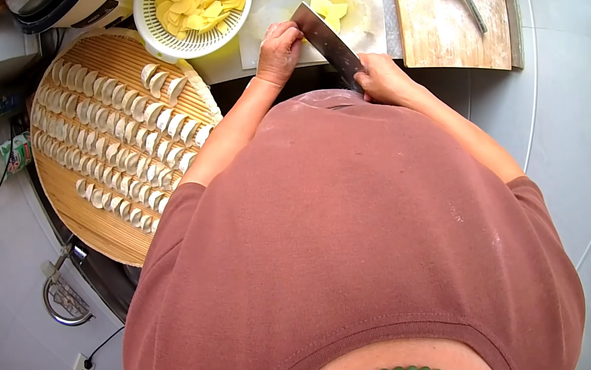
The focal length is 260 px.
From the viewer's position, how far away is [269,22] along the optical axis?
0.417 m

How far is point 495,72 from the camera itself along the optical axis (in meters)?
0.551

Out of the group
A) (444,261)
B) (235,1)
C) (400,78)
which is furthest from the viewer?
(235,1)

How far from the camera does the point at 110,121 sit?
0.427m

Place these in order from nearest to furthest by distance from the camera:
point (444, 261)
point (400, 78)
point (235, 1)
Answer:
1. point (444, 261)
2. point (400, 78)
3. point (235, 1)

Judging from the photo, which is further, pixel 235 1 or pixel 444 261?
pixel 235 1

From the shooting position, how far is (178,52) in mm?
379

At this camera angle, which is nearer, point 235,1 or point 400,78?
point 400,78

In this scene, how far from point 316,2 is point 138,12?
12.89 inches

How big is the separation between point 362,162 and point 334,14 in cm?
36.9

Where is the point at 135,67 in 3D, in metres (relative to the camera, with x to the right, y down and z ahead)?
(-0.318, -0.232, 0.398)

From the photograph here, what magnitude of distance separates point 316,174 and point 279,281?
86 millimetres

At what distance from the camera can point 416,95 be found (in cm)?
32.0

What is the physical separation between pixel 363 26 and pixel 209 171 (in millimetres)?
394

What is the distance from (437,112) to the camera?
308mm

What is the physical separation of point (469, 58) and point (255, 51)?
19.04 inches

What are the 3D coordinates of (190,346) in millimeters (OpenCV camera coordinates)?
(-70, 110, 139)

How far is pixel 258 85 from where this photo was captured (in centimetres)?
40.8

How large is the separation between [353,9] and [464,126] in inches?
12.09

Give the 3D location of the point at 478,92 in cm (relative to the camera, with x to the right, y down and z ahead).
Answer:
(61.1, -30.3, 65.5)

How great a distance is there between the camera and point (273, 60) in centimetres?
38.6

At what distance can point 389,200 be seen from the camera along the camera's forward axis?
0.566ft
